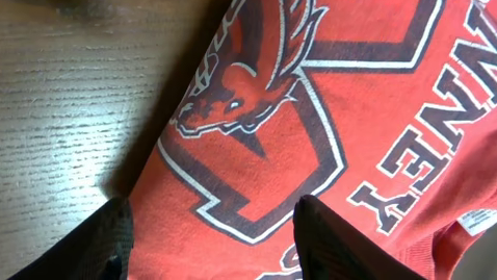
Please estimate how far the red cloth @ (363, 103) lies ahead of the gripper tips along its pointing axis. ~52 millimetres
what's the in-plane offset to the white size tag from the tool tip's line right by 168 millimetres and down by 95 millimetres
which way to nudge the arm for the red cloth, left or right right
Estimate depth: the white size tag. ~213 millimetres
Please report the up or down distance, in the wrist camera image, between the gripper's pointing line and the red cloth. up by 8 millimetres
